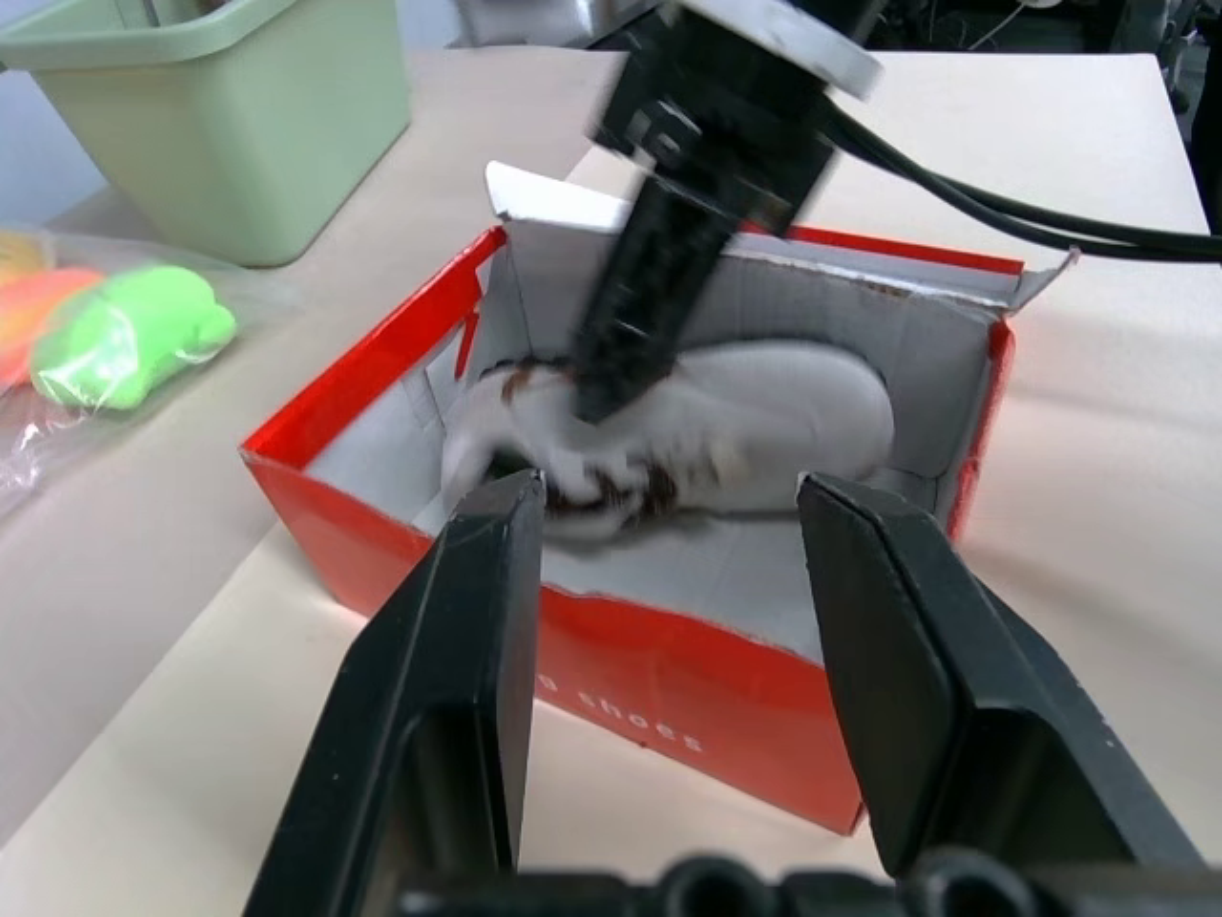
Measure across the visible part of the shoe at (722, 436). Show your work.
Real size ≈ 15.6 cm
Edges: (441, 461), (891, 421)
Apparent size = √((891 - 441)² + (461 - 421)²) = 452 px
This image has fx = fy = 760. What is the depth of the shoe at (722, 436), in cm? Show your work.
Distance from the camera = focal length × real size / apparent size = 760 × 15.6 / 452 = 26.2 cm
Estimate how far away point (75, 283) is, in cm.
41.9
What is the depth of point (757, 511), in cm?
26.8
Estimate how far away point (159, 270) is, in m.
0.394
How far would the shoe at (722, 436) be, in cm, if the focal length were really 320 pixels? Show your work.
Distance from the camera = focal length × real size / apparent size = 320 × 15.6 / 452 = 11.0 cm
